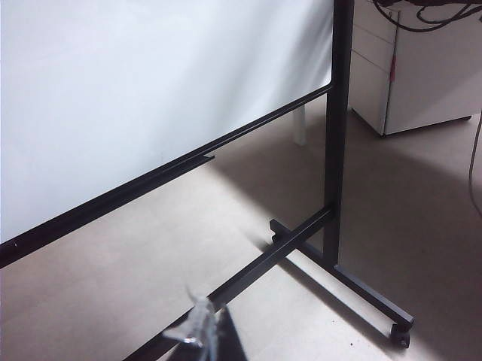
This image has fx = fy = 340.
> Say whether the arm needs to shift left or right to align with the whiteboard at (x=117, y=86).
Left
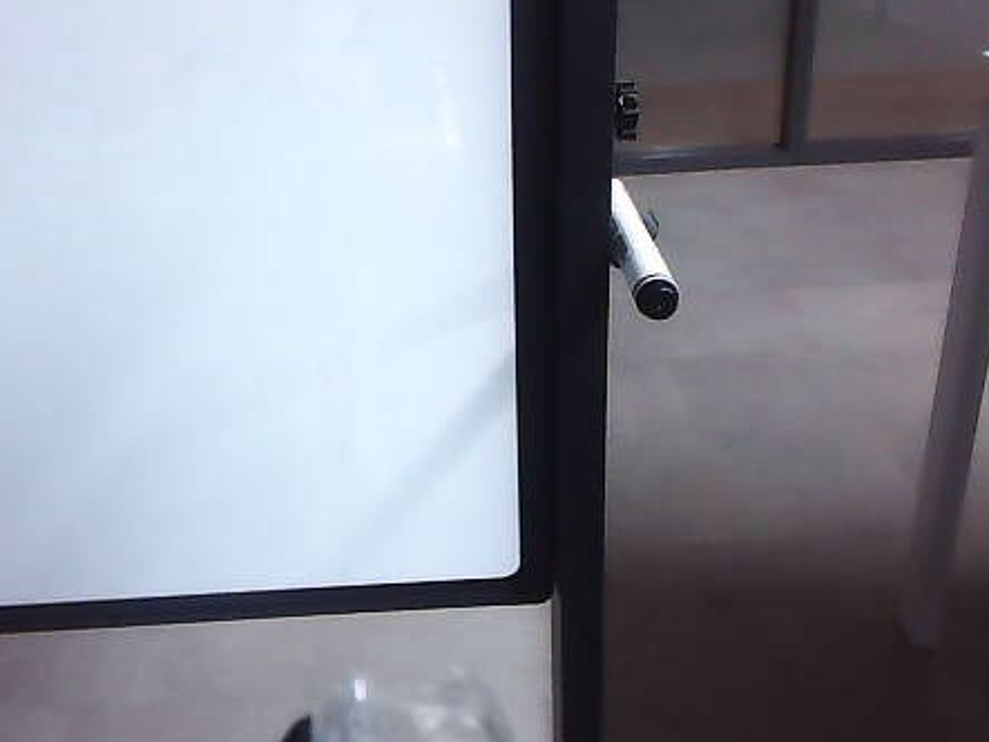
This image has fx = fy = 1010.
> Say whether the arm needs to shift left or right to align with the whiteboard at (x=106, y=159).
Left
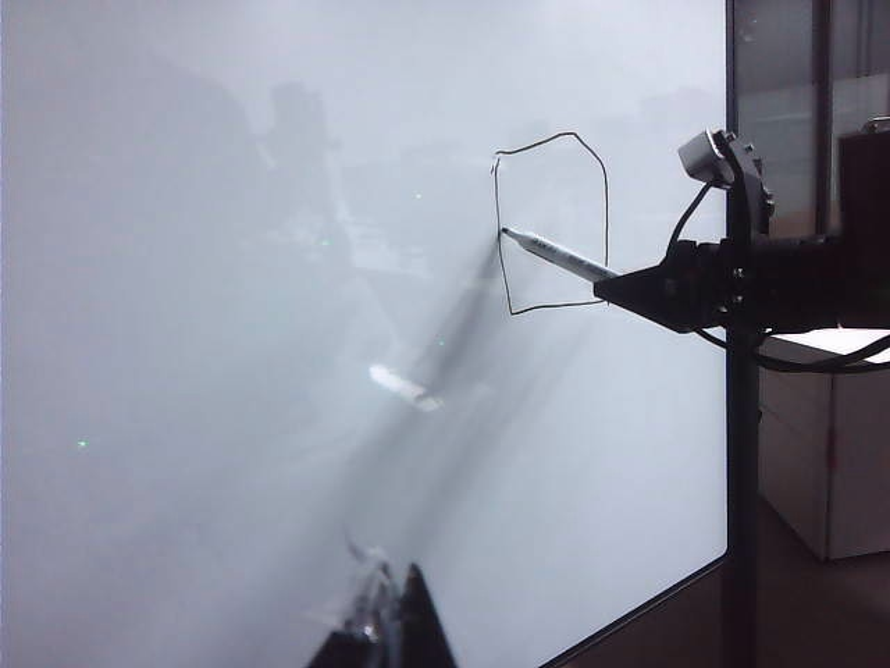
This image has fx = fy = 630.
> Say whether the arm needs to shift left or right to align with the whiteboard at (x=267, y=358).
Left
